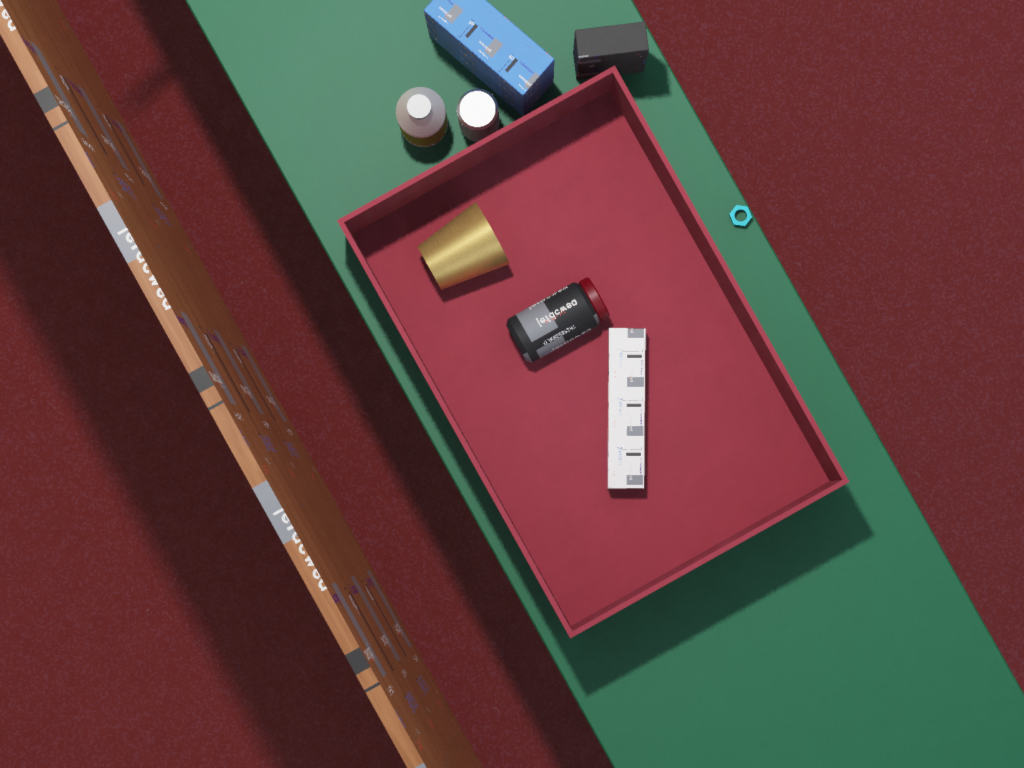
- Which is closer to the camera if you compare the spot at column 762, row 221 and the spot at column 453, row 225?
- the spot at column 453, row 225
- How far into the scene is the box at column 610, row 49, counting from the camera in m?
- about 3.79 metres
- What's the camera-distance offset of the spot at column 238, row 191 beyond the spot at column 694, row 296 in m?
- about 0.72 metres
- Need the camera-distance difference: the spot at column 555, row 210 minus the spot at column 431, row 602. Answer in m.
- about -0.69 metres
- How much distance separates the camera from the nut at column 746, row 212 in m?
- about 3.96 metres
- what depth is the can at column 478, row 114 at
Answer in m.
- about 3.85 metres
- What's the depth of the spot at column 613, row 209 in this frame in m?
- about 3.97 metres
